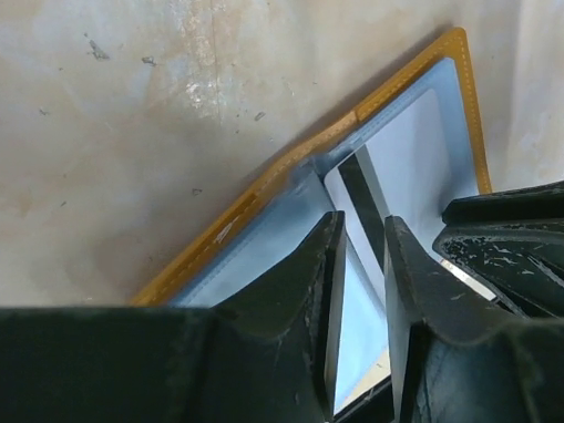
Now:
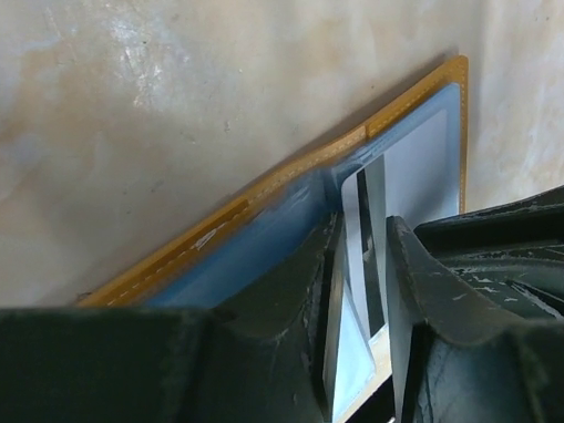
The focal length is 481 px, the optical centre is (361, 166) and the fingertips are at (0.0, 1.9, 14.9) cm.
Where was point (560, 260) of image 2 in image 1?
out of view
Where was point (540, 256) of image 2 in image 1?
[553, 229]
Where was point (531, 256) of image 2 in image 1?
[545, 229]
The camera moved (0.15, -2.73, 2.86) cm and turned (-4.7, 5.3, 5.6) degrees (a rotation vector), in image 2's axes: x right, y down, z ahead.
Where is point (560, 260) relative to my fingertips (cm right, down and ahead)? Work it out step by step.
Same point in image 1: out of view, so can't triangulate
Depth ~ 14.7 cm
Right of the camera = (x - centre x) * depth / focal length = (560 - 361) * 14.7 / 481 = 6.1 cm
Down from the camera = (y - centre y) * depth / focal length = (260 - 166) * 14.7 / 481 = 2.9 cm
From the fingertips = (right, down, depth) - fingertips = (6.1, 2.9, 14.7) - (0.0, 1.9, 14.9) = (6.1, 1.0, -0.2) cm
If I closed now, would that point be between the fingertips? no
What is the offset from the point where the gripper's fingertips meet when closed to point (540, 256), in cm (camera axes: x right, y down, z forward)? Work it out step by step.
Same point in image 1: (553, 229)
Lens distortion: small
With the camera's turn undone = (553, 229) rotated by (4.7, -5.3, -5.6) degrees = (505, 172)
Parallax in y = 172 - 256 = -84 px
Pixels from centre = 172 - 166 = 6 px
Depth = (focal length * move down - pixels from centre * move ahead) / parallax = (481 * (-2.73) - 6 * 2.86) / (-84) = (-1313.13 - 17.16) / (-84) = -1330.29 / (-84) = 15.8 cm
Right of the camera = (x - centre x) * depth / focal length = (540 - 361) * 15.8 / 481 = 5.9 cm
Down from the camera = (y - centre y) * depth / focal length = (256 - 166) * 15.8 / 481 = 3.0 cm
From the fingertips = (right, down, depth) - fingertips = (5.9, 3.0, 15.8) - (0.0, 1.9, 14.9) = (5.9, 1.1, 0.9) cm
If I closed now, would that point be between the fingertips? no
